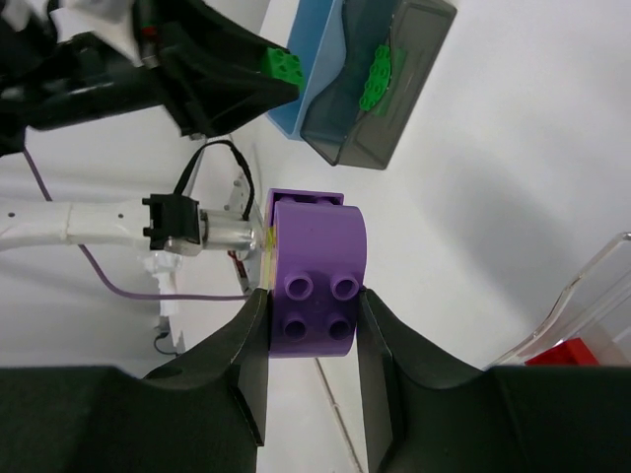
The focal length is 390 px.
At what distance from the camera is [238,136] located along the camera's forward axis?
0.73m

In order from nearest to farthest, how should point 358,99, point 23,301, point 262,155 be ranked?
point 358,99 < point 262,155 < point 23,301

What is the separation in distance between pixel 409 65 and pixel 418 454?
14.57 inches

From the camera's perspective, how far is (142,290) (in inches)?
50.65

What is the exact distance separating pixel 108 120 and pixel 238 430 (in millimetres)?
871

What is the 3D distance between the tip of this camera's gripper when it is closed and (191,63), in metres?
0.19

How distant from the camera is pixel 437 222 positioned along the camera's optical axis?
1.102 ft

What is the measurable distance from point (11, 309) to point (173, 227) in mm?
973

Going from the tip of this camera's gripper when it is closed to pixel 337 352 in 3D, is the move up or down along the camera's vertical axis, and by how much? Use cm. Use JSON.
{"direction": "down", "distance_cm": 1.9}

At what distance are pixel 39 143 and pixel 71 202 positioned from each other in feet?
1.24

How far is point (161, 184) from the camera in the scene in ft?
3.10

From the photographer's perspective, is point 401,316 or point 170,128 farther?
point 170,128

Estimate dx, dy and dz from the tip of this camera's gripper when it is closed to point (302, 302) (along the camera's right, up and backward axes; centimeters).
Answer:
(-0.4, 0.1, 1.5)

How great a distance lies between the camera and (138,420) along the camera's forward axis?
0.143 ft

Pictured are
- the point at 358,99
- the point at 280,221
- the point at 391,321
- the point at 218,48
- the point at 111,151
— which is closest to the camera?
the point at 391,321

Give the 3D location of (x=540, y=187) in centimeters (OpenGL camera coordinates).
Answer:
(14.9, 3.7, -26.4)

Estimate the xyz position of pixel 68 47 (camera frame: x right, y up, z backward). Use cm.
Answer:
(-17.3, 13.2, -26.2)

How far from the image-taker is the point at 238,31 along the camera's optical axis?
30.7 cm

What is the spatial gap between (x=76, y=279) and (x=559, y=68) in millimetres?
1303

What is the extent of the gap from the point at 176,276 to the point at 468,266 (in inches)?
35.43

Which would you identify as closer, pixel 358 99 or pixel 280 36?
pixel 358 99

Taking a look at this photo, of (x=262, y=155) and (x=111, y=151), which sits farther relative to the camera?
(x=111, y=151)

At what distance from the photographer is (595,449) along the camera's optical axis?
0.098ft

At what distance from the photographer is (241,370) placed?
0.08 meters

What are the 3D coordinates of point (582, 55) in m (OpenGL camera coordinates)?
(0.165, 0.118, -0.245)

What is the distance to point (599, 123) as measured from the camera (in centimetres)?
23.5

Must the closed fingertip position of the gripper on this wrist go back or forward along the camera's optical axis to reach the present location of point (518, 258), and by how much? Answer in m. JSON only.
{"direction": "forward", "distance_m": 0.127}
